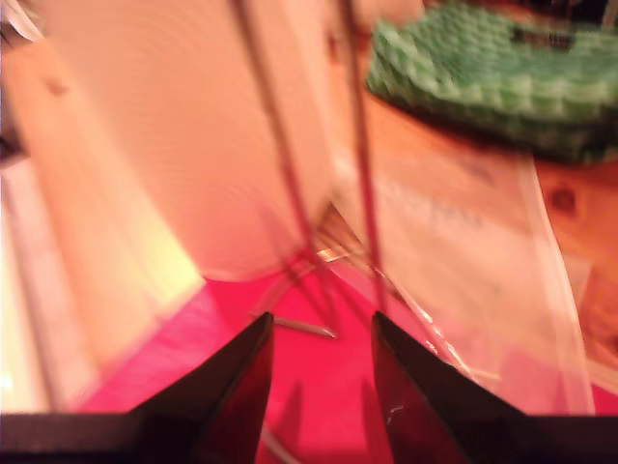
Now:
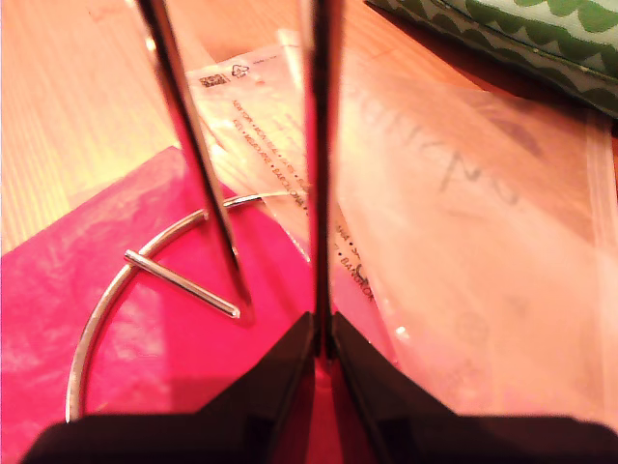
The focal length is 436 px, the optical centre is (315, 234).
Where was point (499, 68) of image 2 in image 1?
[464, 127]
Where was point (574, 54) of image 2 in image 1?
[501, 119]
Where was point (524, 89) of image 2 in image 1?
[482, 139]
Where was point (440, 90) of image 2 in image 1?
[424, 150]
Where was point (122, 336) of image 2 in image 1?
hidden
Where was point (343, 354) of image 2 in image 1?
on the gripper
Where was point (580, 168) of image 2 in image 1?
[521, 189]
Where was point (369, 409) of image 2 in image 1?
on the gripper
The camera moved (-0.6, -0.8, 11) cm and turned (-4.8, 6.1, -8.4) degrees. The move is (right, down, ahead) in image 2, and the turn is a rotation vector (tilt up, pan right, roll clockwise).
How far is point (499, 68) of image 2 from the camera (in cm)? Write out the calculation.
Match in image 1: (464, 127)
Lens distortion: small
With the camera's turn undone = (464, 127) rotated by (4.8, -6.1, 8.4) degrees = (433, 111)
Parallax in x = 433 - 499 = -66 px
Pixels from centre = 433 - 315 = 118 px
Depth = (focal length * move right - pixels from centre * move ahead) / parallax = (436 * (-0.6) - 118 * 11) / (-66) = (-261.6 - 1298) / (-66) = -1559.6 / (-66) = 23.6 cm
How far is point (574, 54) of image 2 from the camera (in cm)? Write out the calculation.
Match in image 1: (501, 119)
Lens distortion: small
With the camera's turn undone = (501, 119) rotated by (4.8, -6.1, 8.4) degrees = (469, 110)
Parallax in x = 469 - 574 = -105 px
Pixels from centre = 469 - 315 = 154 px
Depth = (focal length * move right - pixels from centre * move ahead) / parallax = (436 * (-0.6) - 154 * 11) / (-105) = (-261.6 - 1694) / (-105) = -1955.6 / (-105) = 18.6 cm
